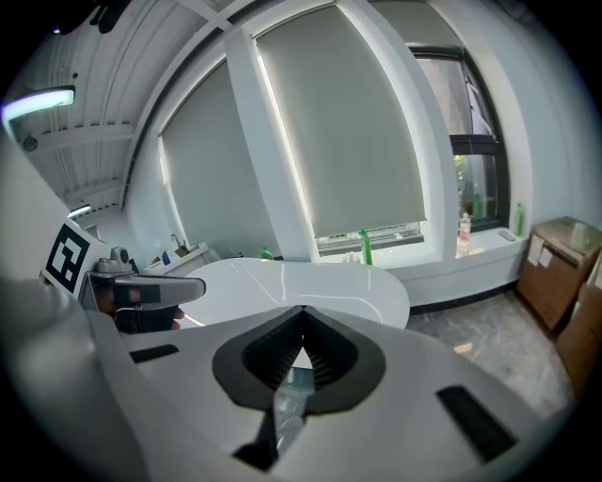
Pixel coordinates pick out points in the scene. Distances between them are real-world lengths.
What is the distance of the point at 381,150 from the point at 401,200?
0.322m

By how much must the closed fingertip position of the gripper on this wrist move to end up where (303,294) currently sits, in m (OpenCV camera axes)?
(0.013, 0.328, 0.815)

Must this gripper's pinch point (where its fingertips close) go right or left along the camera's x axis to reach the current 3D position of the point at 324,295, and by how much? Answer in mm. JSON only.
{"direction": "right", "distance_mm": 150}

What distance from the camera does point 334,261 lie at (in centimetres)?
101.7

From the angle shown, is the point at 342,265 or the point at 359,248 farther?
the point at 359,248

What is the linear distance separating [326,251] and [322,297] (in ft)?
1.329

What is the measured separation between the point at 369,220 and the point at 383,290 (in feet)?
1.516

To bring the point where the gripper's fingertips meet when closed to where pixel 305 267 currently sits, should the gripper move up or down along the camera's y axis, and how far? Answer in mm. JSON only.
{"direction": "down", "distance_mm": 133}

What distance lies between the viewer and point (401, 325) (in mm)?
337

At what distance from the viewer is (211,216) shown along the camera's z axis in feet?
4.347

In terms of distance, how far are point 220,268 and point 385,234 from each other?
133.6 centimetres

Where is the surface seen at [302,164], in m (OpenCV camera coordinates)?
(-0.001, -0.486, 0.879)

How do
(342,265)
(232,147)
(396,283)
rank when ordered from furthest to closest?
(232,147)
(342,265)
(396,283)

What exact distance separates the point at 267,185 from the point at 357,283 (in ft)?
2.568

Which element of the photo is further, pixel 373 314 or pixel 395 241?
pixel 395 241

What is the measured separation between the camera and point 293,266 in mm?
903

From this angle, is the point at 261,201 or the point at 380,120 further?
the point at 261,201

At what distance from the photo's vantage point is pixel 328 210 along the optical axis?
931mm

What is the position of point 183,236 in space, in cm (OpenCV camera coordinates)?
(-159.4, -1.3, 158.9)

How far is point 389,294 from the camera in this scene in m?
0.523

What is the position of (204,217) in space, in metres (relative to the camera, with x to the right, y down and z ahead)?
(-1.066, -0.216, 1.365)

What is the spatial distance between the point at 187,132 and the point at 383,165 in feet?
6.227

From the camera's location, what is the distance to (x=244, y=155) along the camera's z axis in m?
0.996

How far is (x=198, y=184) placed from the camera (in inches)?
48.98

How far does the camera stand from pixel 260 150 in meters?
0.769

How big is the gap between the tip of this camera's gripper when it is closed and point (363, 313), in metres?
0.788

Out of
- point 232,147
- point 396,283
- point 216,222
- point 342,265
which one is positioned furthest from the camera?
point 216,222
